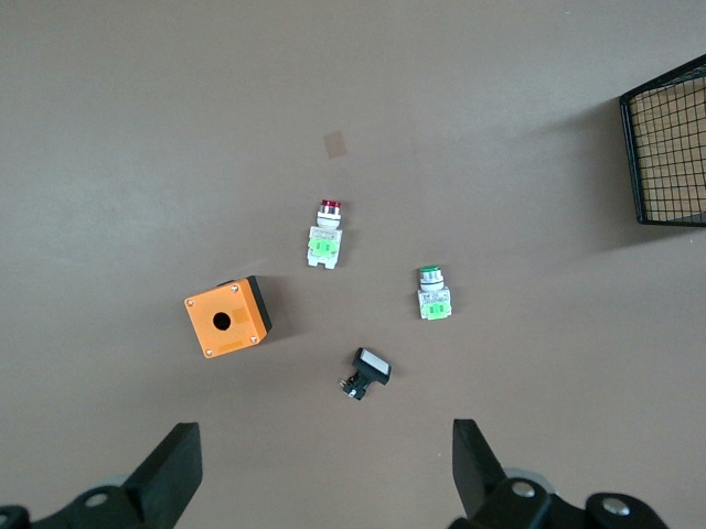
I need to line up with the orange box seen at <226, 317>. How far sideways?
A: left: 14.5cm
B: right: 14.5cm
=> A
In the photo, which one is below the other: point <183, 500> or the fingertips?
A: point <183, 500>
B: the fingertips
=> A
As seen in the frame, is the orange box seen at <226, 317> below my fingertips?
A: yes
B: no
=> B
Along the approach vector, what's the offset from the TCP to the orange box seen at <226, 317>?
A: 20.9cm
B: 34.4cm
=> B
